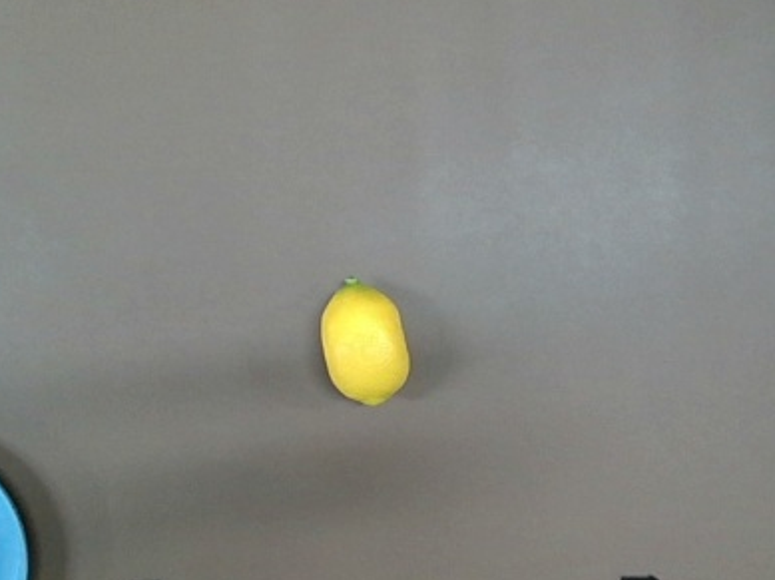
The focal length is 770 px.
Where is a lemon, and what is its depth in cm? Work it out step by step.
Pixel: (363, 333)
Edge pixels: (351, 277), (376, 402)
Size in pixels = √((376 − 351)² + (402 − 277)²) = 127 px
Physical size ≈ 9.2 cm
Depth = focal length × physical size ÷ size in pixels = 770 × 9.2 ÷ 127 = 55.8 cm
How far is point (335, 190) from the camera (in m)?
0.582
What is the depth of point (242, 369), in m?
0.590
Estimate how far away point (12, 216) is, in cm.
58.6
